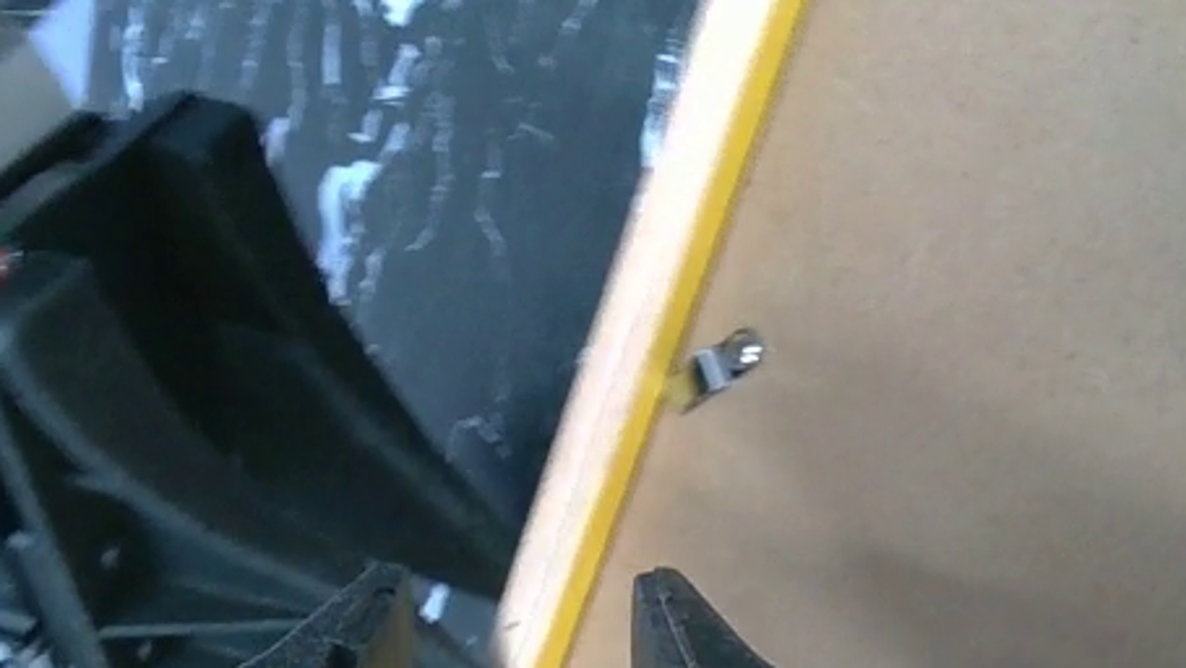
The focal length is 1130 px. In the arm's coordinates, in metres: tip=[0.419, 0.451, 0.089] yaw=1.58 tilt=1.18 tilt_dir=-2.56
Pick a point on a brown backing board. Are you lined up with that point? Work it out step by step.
Brown backing board: pixel (1182, 460)
Going straight down, the gripper lands at: (823, 568)
Offset right in the image ≈ 0.057 m
Offset up in the image ≈ 0.016 m
Image right, in the arm's axes = (cos(yaw), sin(yaw)) = (cos(1.58), sin(1.58)) = (-0.009, 1.000)
Image up, in the arm's axes = (-sin(yaw), cos(yaw)) = (-1.000, -0.009)
Move = offset right · image right + offset up · image up = 0.057 · (-0.009, 1.000) + 0.016 · (-1.000, -0.009) = (-0.017, 0.057) m
Target = tip + move = (0.419, 0.451) + (-0.017, 0.057) = (0.402, 0.508) m
Distance to move = √((-0.017)² + 0.057²) = 0.059 m
Lined up (within 0.02 m)? 0.059 ≥ 0.02, so no
